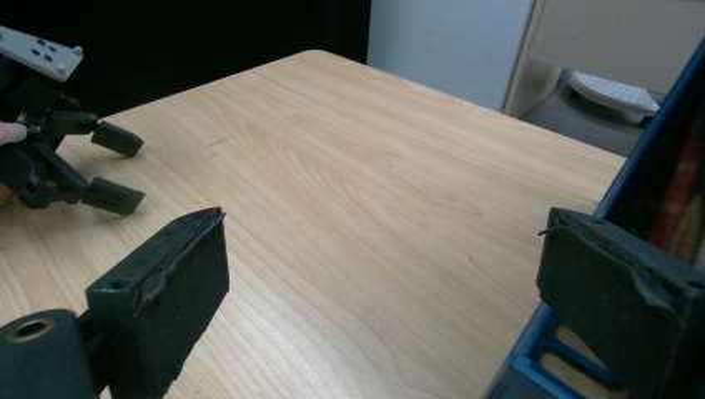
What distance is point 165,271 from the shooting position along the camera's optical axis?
65mm

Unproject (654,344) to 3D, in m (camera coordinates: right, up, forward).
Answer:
(0.051, -0.025, 0.060)

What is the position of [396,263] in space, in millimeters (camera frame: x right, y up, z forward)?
(34, -48, 272)

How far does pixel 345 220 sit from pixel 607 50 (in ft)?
4.267

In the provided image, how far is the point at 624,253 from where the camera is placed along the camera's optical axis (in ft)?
0.224

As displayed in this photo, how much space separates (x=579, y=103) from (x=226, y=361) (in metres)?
1.960

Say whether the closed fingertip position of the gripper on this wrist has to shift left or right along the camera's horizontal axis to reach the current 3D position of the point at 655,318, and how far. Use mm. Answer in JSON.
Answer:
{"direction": "right", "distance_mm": 42}

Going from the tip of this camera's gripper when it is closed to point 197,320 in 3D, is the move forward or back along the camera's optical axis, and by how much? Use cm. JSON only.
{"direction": "back", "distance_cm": 3.6}

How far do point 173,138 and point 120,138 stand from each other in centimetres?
5.3

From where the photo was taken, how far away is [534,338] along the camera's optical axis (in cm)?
13.4

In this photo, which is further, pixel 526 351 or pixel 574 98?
pixel 574 98

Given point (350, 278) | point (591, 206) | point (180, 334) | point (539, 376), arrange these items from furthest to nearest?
point (591, 206) > point (350, 278) > point (539, 376) > point (180, 334)

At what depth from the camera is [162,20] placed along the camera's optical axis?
1.264 meters

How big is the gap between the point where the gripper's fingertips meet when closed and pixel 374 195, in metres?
0.219

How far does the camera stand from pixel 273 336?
0.742 ft

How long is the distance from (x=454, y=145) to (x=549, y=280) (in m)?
0.324

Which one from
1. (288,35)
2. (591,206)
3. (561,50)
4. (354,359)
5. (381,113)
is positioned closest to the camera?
(354,359)

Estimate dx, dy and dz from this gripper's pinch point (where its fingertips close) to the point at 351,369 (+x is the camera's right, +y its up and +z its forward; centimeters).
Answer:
(-0.9, -9.4, 9.9)

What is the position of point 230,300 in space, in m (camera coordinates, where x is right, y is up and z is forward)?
(-0.082, -0.069, 0.246)

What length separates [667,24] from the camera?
1036 mm

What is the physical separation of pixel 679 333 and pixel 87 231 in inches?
14.00

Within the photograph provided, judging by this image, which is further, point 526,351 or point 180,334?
point 526,351

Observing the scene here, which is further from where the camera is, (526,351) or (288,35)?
(288,35)

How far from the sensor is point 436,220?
0.307 meters

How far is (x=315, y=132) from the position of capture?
0.413 m

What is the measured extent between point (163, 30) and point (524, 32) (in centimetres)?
129.6

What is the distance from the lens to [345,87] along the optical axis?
1.664ft
